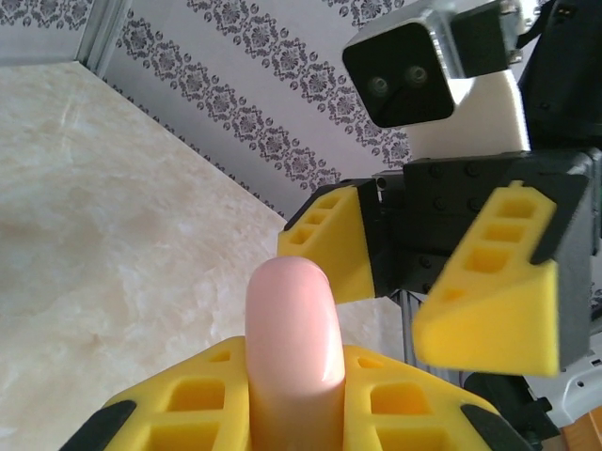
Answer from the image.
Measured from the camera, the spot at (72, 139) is 18.5 in away.
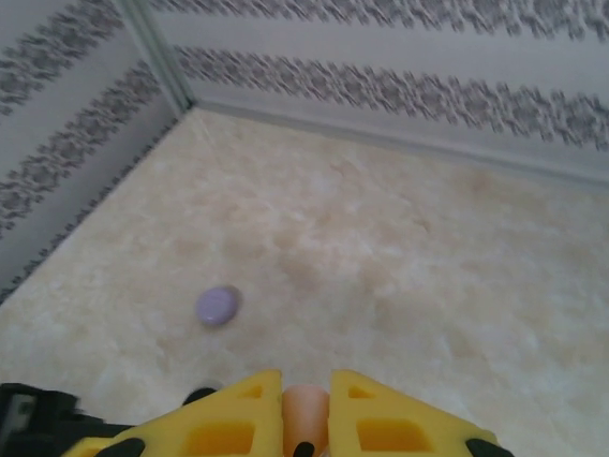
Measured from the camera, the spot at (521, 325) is 17.0 in away.
